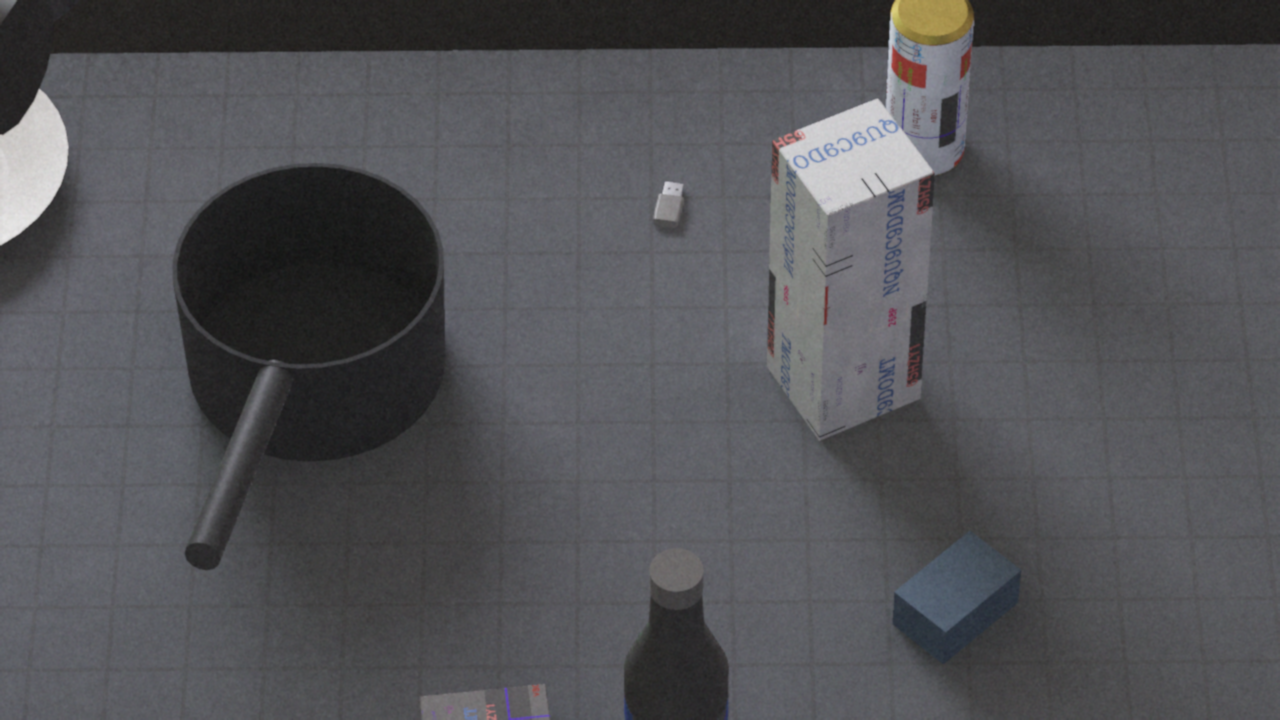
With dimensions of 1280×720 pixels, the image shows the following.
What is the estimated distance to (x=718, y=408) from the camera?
298.1cm

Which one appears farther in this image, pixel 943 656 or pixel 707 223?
pixel 707 223

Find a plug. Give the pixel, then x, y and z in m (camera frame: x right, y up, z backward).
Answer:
(669, 206), at (0.019, 0.101, -3.081)

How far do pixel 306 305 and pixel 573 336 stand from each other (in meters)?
0.174

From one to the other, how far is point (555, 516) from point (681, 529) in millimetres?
79

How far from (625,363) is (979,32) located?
0.646 metres

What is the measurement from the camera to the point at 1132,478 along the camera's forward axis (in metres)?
2.943

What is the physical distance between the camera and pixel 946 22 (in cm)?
301.1

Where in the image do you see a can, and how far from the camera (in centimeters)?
(931, 76), 302.7 centimeters

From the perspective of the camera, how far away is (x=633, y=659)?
266.7 centimetres

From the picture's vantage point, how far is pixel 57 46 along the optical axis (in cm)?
354.5

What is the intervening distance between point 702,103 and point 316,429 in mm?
393

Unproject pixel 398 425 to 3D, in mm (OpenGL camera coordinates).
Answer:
(-152, -41, -2960)

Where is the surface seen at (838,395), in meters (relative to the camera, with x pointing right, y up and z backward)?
(0.124, -0.022, -2.937)

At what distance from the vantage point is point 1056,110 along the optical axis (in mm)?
3144

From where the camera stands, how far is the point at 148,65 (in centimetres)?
317.5

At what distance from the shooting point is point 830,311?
9.413ft

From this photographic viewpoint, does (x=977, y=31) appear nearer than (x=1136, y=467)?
No

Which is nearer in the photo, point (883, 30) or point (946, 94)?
point (946, 94)
